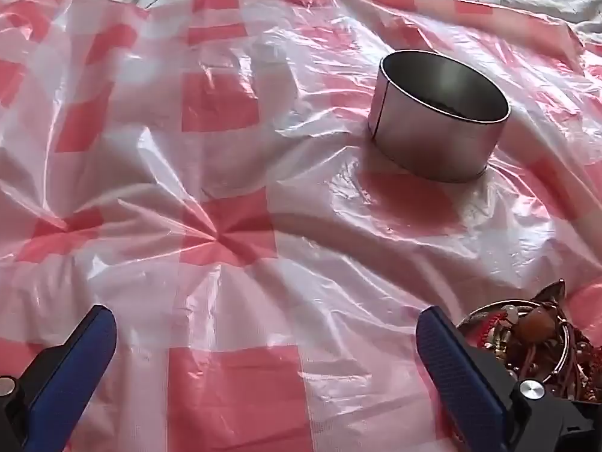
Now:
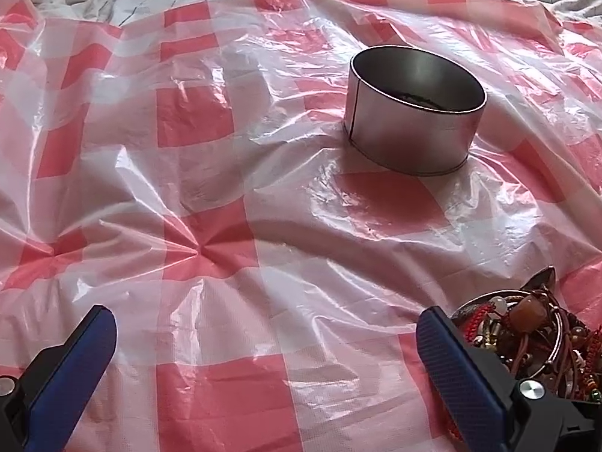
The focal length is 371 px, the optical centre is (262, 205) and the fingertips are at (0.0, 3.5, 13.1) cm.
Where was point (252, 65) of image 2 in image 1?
[280, 57]
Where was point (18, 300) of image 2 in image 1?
[30, 273]
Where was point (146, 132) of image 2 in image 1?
[170, 115]
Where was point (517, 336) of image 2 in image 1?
[525, 346]
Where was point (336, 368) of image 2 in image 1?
[349, 363]
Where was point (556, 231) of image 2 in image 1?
[567, 248]
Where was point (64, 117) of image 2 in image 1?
[87, 94]
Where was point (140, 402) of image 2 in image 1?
[151, 385]
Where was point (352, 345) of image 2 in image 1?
[367, 341]
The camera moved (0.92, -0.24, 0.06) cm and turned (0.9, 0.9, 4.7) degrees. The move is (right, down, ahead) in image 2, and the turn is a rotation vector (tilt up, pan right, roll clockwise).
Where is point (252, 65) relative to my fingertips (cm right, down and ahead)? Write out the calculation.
Match in image 1: (280, 57)
Lens distortion: too large to triangulate
Estimated depth ≈ 30.2 cm
Right of the camera ≈ -0.8 cm
Down from the camera ≈ -12.1 cm
Offset = (right, down, depth) − fingertips = (-0.8, -12.1, 30.2) − (0.0, 3.5, 13.1) = (-0.8, -15.6, 17.1) cm
Between the fingers? no
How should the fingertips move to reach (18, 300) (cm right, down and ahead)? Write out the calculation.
Match in image 1: (30, 273)
Lens distortion: too large to triangulate
Estimated depth ≈ 17.4 cm
Right of the camera ≈ -13.9 cm
Down from the camera ≈ 5.4 cm
Offset = (right, down, depth) − fingertips = (-13.9, 5.4, 17.4) − (0.0, 3.5, 13.1) = (-13.9, 1.9, 4.3) cm
Between the fingers? no
